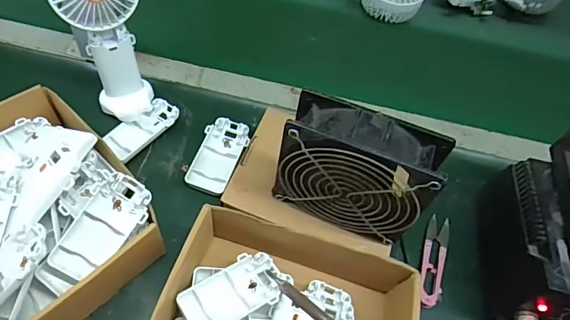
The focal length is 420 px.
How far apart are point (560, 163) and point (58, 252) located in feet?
1.53

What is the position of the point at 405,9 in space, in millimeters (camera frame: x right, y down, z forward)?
(175, -223, 636)

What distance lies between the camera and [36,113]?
41.8 cm

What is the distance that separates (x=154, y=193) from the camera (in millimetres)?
451

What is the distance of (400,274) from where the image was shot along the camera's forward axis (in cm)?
37.6

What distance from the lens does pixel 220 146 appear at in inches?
18.87

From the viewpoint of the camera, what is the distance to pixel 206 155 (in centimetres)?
46.6

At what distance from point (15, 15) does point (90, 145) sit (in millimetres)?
620

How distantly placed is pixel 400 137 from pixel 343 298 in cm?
17.0

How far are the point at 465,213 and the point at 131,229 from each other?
358 millimetres

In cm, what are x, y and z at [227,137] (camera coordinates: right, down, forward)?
(-6.9, -2.6, 49.0)

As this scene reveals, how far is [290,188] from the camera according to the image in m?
0.38

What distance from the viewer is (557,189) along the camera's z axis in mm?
411

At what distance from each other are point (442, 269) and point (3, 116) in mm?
474

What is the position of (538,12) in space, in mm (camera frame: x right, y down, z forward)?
(400, -235, 706)

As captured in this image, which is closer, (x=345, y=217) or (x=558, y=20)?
(x=345, y=217)

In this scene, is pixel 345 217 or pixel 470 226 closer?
pixel 345 217

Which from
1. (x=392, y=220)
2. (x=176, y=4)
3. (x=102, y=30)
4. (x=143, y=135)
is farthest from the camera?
(x=176, y=4)

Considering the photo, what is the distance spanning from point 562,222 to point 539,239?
2.6 cm

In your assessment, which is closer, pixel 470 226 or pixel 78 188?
pixel 78 188

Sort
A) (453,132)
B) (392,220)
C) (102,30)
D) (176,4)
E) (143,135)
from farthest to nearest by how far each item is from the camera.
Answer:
1. (176,4)
2. (453,132)
3. (143,135)
4. (102,30)
5. (392,220)

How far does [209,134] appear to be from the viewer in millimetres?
482

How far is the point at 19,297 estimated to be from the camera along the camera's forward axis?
31.9cm
